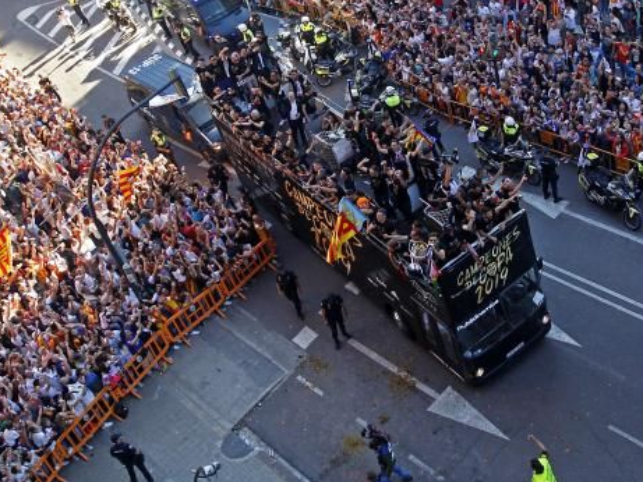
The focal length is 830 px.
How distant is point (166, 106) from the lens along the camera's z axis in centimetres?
2553

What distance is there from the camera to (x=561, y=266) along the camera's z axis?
1831 cm

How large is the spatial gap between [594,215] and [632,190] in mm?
1211

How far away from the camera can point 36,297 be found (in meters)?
20.1

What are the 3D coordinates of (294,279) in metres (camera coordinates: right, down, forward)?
(-0.57, 0.83, 18.89)

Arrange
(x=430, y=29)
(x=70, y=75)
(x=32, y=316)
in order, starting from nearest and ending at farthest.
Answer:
(x=32, y=316) < (x=430, y=29) < (x=70, y=75)

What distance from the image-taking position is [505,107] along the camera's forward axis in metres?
21.4

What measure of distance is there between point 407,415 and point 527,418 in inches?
89.8

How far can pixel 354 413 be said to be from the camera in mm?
16752

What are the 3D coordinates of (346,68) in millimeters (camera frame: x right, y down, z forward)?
(837, -5689, 27055)

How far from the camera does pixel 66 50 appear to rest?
115 ft

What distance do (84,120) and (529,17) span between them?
14.6 m

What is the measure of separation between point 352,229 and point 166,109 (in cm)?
1147

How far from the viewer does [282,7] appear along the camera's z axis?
32.0 m

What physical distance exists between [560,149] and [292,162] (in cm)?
688

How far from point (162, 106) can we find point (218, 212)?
6455 millimetres

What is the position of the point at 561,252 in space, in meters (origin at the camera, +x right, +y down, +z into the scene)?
(5.44, 0.26, 18.64)

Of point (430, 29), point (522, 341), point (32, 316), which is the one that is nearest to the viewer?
point (522, 341)

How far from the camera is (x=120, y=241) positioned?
21.3m

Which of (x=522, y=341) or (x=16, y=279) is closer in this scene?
(x=522, y=341)

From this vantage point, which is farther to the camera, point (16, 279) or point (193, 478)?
point (16, 279)

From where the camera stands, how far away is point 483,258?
47.0 ft
